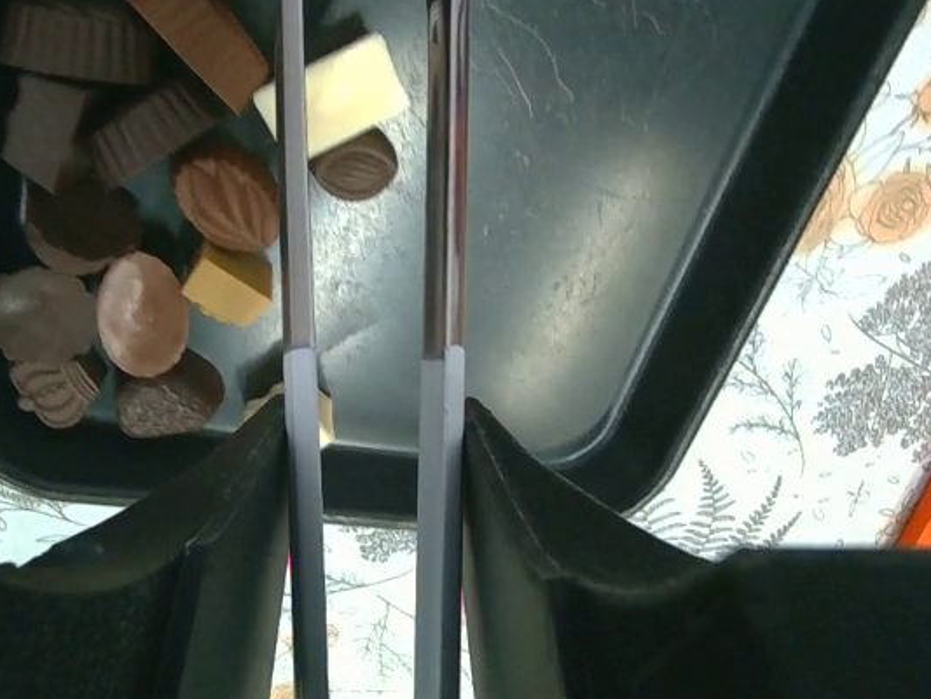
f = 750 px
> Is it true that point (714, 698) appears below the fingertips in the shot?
Yes.
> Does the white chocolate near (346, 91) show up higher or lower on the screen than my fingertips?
The white chocolate near (346, 91) is higher in the shot.
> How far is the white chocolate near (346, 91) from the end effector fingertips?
Looks like 8.7 cm.
